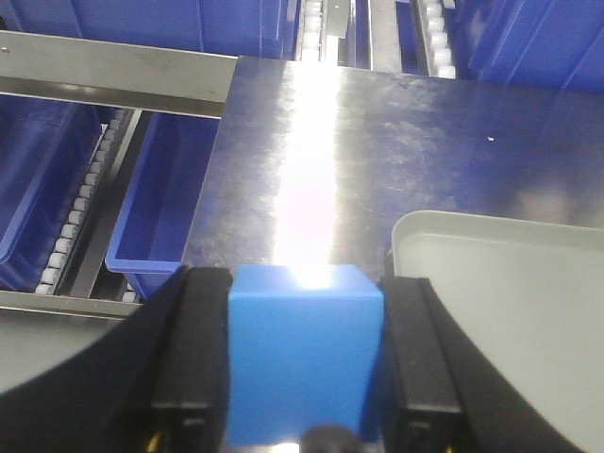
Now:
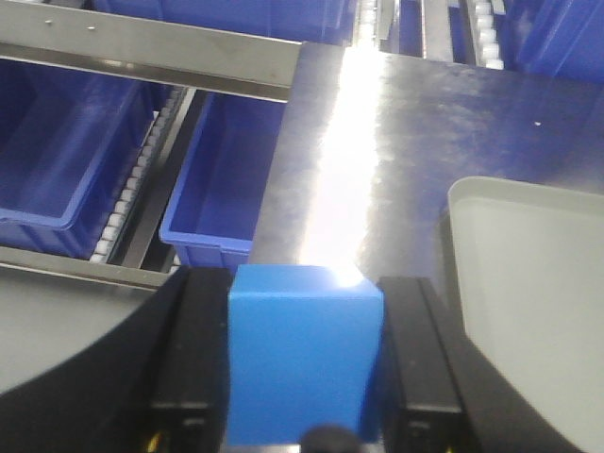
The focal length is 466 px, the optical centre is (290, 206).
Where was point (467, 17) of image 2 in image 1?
[418, 19]
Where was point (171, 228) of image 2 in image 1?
[118, 256]
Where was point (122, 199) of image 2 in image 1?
[69, 222]
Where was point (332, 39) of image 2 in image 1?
[271, 51]
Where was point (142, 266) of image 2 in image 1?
[92, 296]
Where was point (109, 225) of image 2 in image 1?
[56, 251]
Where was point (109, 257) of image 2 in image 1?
[56, 286]
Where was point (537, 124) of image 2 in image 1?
[490, 139]
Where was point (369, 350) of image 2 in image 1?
moved
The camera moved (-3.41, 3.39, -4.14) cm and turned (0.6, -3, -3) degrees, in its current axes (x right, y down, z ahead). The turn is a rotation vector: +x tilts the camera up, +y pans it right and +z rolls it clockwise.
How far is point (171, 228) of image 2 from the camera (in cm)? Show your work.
Match in image 1: (118, 256)
Lens distortion: small
Corrected for the turn = (118, 256) rotated by (-0.6, 3, 3) degrees = (143, 252)
Disparity in x = 143 - 171 = -28 px
Pixels from centre = 143 - 290 = -147 px
Depth = (focal length · move right - pixels from centre · move ahead) / disparity = (466 · (-3.41) - (-147) · (-4.14)) / (-28) = (-1589.06 - 608.58) / (-28) = -2197.64 / (-28) = 78.5 cm
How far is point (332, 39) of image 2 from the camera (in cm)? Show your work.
Match in image 1: (271, 51)
Lens distortion: small
Corrected for the turn = (271, 51) rotated by (-0.6, 3, 3) degrees = (303, 56)
Disparity in x = 303 - 332 = -29 px
Pixels from centre = 303 - 290 = 13 px
Depth = (focal length · move right - pixels from centre · move ahead) / disparity = (466 · (-3.41) - 13 · (-4.14)) / (-29) = (-1589.06 - (-53.82)) / (-29) = -1535.24 / (-29) = 52.9 cm
